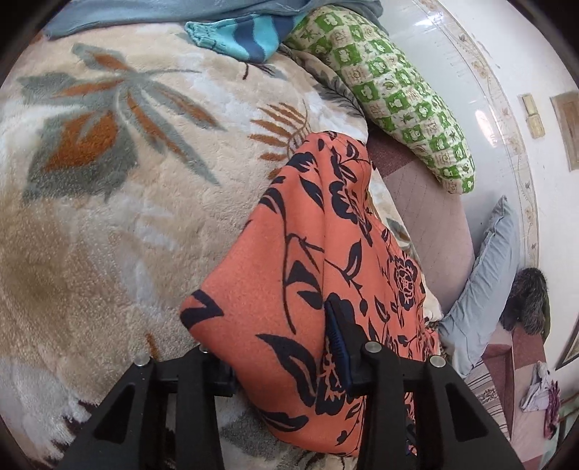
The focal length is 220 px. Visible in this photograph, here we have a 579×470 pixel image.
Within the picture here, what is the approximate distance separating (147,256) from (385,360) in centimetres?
10.4

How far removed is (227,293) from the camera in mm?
73

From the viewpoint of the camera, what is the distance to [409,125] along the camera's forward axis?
1.041ft

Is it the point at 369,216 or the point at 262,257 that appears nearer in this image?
the point at 262,257

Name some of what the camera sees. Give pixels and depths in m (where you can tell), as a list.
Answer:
- beige leaf-print blanket [108,216]: 0.068 m
- orange garment [318,224]: 0.121 m
- grey pillow [488,271]
- striped teal garment [238,32]
- grey-blue sweater [144,11]
- green checked pillow [398,101]: 0.287 m

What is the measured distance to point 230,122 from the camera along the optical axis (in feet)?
0.47

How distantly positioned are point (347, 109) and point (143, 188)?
1.174ft

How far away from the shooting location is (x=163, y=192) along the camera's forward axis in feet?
0.31

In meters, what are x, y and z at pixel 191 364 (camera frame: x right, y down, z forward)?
(-0.035, 0.042, 0.067)

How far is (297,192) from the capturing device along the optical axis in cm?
12.1

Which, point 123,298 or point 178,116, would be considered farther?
point 178,116

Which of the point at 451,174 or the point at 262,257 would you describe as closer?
the point at 262,257

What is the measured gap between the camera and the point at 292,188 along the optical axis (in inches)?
4.69

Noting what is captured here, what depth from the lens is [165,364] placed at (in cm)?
6.9

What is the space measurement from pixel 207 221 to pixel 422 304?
337mm

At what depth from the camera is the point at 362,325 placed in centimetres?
13.3

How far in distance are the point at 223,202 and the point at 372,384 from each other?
0.12 meters

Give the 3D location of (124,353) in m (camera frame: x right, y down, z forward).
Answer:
(-0.063, 0.040, 0.060)
